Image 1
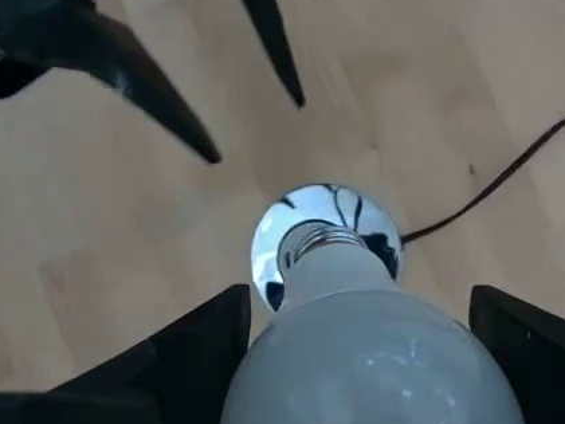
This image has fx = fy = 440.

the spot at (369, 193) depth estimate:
295mm.
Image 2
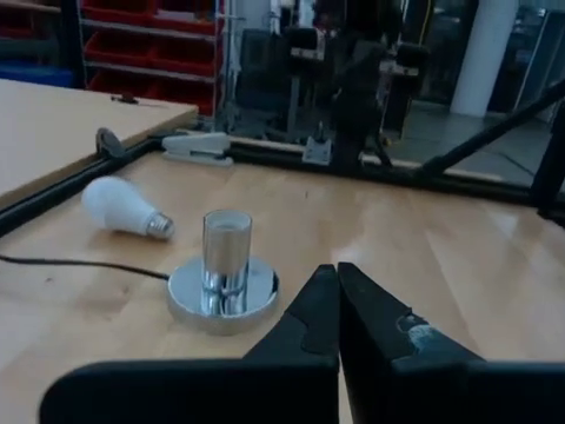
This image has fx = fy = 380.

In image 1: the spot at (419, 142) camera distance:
293mm.
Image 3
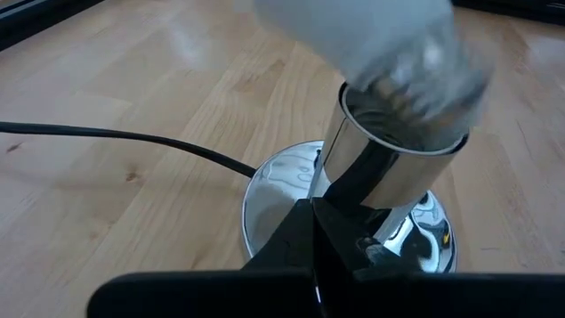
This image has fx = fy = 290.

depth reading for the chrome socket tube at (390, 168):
84mm.
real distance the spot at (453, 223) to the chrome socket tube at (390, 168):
99mm.
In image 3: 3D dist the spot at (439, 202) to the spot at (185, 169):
143mm.
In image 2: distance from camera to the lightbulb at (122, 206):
420mm.
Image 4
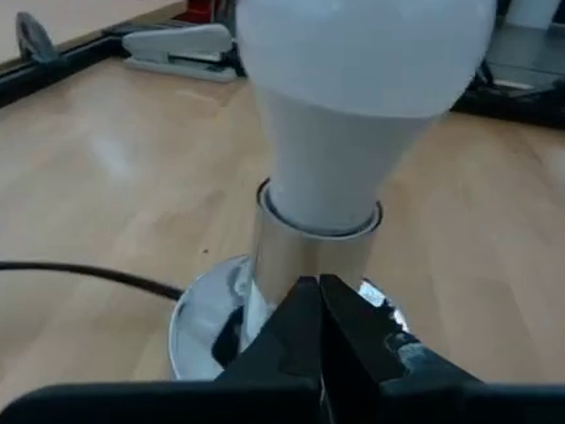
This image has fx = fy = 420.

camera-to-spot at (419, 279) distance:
231mm.
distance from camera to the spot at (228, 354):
165mm.
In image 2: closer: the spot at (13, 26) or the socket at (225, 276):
The socket at (225, 276).
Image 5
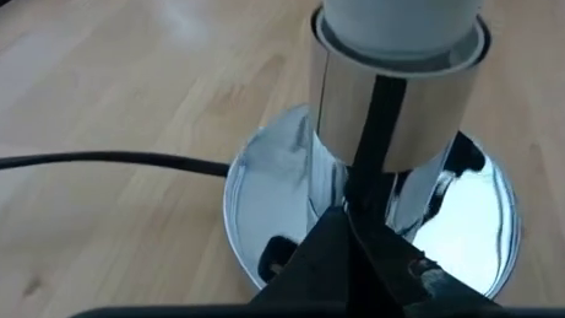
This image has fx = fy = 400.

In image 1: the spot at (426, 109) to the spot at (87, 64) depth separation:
133mm.
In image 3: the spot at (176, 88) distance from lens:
212mm.
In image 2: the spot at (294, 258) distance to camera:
427mm.
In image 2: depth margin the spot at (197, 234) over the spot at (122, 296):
113mm.
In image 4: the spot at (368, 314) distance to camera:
82mm.
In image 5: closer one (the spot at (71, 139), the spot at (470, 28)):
The spot at (470, 28).
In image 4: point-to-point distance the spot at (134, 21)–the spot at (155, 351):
664mm.
